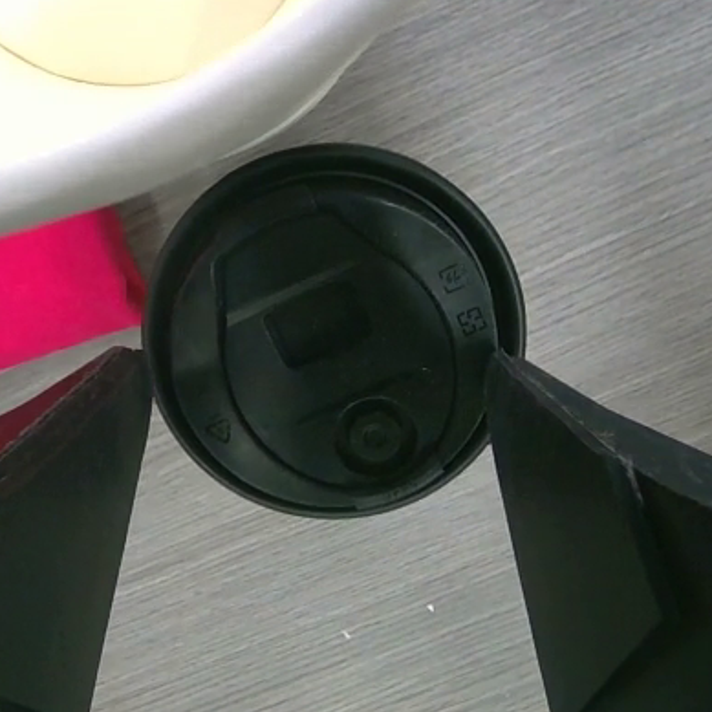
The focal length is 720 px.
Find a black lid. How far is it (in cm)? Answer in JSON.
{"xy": [337, 297], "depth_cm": 14.9}
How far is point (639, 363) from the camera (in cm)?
26.1
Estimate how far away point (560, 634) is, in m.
0.105
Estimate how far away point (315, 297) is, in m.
0.149
